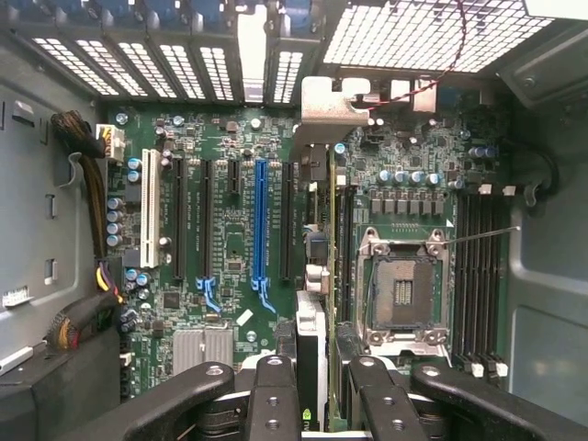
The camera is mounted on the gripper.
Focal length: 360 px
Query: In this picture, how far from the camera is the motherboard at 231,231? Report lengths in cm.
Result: 27.9 centimetres.
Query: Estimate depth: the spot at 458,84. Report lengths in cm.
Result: 27.2 centimetres.
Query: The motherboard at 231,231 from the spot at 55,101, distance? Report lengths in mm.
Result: 139 millimetres.
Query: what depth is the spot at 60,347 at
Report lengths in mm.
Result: 203 millimetres.
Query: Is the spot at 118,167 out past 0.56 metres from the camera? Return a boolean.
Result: False
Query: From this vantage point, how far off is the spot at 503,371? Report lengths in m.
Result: 0.283 metres.
